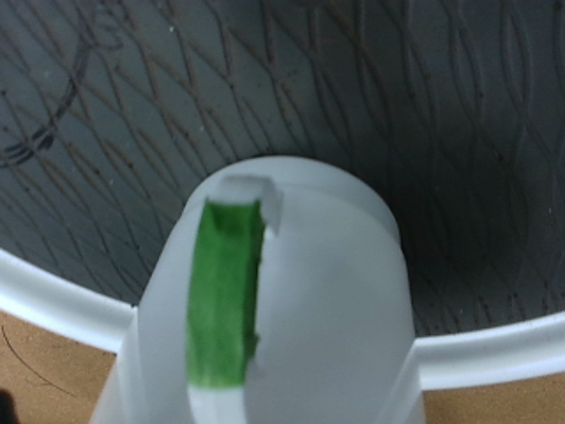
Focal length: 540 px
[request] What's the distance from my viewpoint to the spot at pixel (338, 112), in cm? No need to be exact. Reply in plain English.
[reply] The spot at pixel (338, 112) has a depth from the camera of 13 cm.
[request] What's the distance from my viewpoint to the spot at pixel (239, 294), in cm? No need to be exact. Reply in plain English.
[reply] The spot at pixel (239, 294) has a depth from the camera of 7 cm.
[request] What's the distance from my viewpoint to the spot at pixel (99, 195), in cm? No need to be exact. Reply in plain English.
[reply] The spot at pixel (99, 195) has a depth from the camera of 15 cm.
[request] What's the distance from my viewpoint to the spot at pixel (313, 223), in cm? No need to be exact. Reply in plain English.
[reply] The spot at pixel (313, 223) has a depth from the camera of 12 cm.
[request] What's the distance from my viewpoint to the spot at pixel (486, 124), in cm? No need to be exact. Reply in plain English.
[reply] The spot at pixel (486, 124) has a depth from the camera of 12 cm.
